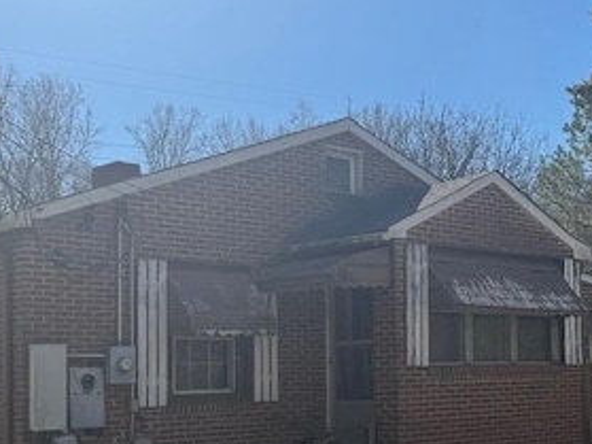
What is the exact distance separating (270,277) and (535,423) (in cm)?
412

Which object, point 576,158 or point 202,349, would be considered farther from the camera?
point 576,158

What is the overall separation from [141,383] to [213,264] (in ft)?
5.66

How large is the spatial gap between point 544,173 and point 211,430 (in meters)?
23.3

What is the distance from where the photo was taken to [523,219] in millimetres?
13160

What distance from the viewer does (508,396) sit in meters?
12.6

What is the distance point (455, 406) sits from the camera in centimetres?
1197

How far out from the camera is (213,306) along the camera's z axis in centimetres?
1158

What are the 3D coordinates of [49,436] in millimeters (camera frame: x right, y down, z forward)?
(-2612, 2292, 10644)

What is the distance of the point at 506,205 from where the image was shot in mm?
12975

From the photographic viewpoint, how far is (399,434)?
1136 cm

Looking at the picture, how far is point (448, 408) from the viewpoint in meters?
11.9

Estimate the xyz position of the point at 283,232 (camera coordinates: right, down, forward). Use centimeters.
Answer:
(-15, 14, 1267)

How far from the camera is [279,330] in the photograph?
1237 cm

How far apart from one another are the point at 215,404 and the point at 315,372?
4.90 ft

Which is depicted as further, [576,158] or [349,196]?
[576,158]

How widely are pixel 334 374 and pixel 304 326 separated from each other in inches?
31.2

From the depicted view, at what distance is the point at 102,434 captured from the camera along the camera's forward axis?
10.9 m

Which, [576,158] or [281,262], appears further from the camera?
[576,158]

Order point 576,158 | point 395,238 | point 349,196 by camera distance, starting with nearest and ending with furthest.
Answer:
point 395,238 < point 349,196 < point 576,158

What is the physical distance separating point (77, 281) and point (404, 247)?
147 inches

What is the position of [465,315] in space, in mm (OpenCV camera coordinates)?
(2149, 1179, 12339)

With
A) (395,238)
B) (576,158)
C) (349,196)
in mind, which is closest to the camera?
(395,238)
